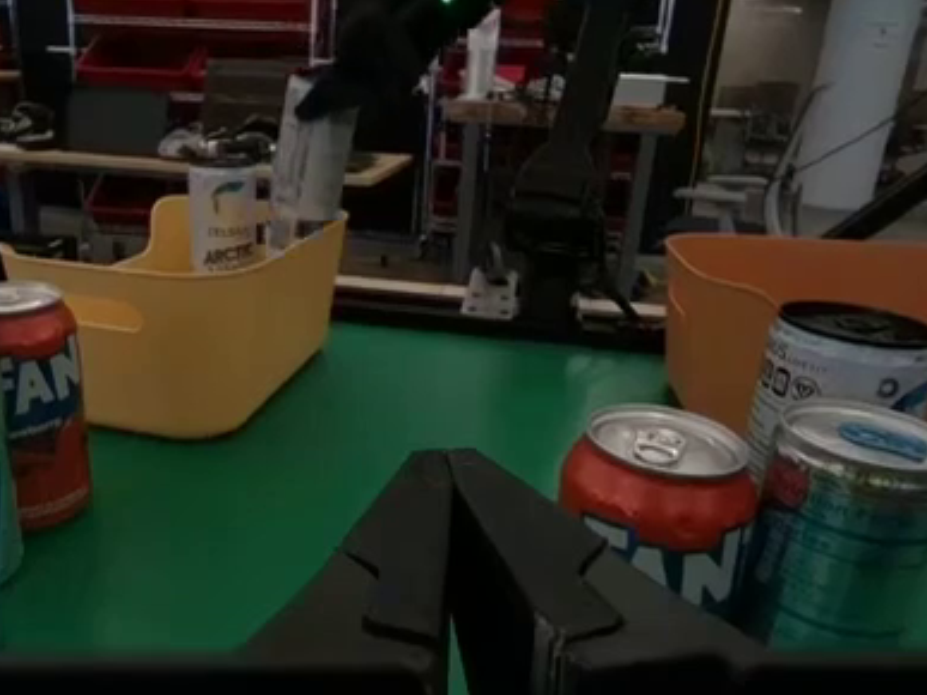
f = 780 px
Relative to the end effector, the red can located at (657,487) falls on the right.
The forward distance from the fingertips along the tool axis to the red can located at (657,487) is 125 mm.
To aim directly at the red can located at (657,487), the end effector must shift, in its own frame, down.
